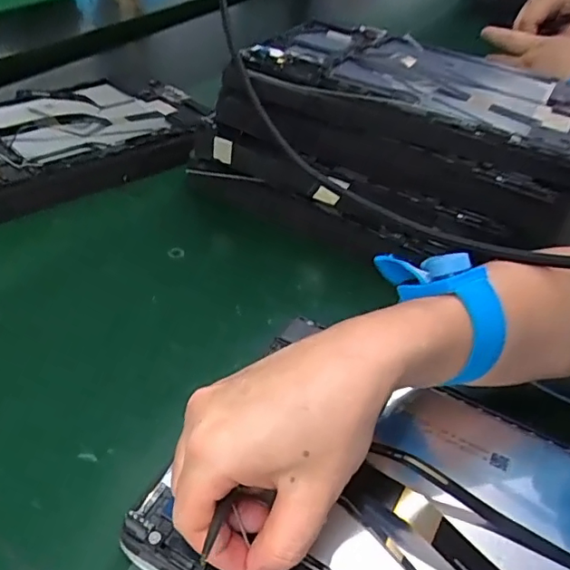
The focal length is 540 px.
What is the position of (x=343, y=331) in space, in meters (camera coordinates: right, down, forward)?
(0.021, 0.017, 0.201)

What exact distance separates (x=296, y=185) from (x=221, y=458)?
26.3 cm

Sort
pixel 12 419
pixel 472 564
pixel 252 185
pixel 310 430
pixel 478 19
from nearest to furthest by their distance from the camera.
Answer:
1. pixel 310 430
2. pixel 472 564
3. pixel 12 419
4. pixel 252 185
5. pixel 478 19

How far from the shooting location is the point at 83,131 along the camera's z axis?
46.6 cm

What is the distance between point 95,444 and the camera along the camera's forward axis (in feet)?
1.01

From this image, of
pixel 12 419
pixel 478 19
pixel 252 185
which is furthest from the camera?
pixel 478 19

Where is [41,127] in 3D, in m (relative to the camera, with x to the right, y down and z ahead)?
(-0.206, -0.132, 0.456)

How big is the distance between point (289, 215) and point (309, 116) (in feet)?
0.24

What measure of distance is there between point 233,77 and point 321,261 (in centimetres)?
13.8

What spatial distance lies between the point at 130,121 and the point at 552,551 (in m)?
0.45

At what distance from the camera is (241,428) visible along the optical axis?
0.17 meters

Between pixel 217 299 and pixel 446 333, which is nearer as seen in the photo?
pixel 446 333

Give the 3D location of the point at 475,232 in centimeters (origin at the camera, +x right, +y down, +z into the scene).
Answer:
(11.9, -3.2, 35.9)

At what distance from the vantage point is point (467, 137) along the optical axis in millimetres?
339

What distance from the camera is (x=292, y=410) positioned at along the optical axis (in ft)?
0.58

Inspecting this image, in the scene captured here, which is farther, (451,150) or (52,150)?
(52,150)

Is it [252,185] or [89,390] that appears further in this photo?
[252,185]

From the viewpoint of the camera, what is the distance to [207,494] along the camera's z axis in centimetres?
17.4

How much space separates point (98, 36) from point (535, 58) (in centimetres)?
54.4

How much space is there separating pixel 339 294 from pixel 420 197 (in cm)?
8.0

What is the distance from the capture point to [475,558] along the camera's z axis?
8.27 inches

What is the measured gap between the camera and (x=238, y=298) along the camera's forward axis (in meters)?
0.35

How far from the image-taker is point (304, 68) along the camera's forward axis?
385 millimetres
